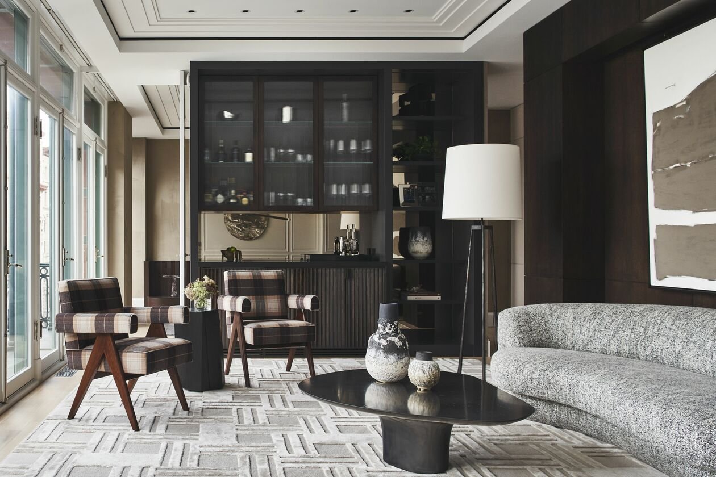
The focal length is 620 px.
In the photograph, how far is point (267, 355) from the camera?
18.3ft

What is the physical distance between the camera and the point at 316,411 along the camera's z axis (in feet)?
11.9

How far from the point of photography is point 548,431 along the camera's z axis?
3.25 meters

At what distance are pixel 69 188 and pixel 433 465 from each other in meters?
4.79

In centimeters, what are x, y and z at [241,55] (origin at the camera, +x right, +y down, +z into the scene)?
(-104, -163, 549)

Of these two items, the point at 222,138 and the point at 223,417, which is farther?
the point at 222,138

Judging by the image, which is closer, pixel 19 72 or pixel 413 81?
pixel 19 72

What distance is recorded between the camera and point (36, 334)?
4535 mm

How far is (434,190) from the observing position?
19.2 feet

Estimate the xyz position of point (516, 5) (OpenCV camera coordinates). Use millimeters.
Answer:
(1161, -1705, 4500)

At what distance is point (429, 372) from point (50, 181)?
13.4 ft

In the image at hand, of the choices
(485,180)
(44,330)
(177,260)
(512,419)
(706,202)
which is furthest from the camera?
(177,260)

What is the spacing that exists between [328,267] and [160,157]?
18.1 ft

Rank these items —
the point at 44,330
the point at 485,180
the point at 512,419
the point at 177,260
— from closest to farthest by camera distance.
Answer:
1. the point at 512,419
2. the point at 485,180
3. the point at 44,330
4. the point at 177,260

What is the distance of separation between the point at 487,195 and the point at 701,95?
1.30 meters

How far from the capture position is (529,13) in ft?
15.0

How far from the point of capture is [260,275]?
16.0 feet

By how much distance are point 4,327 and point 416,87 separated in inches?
158

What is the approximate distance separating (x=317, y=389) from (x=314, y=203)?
3.15 metres

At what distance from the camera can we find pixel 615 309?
3621 millimetres

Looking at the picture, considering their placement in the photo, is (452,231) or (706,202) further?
(452,231)

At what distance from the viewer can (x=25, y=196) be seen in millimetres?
4430

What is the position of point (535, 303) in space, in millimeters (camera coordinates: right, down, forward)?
(1389, 509, 4816)
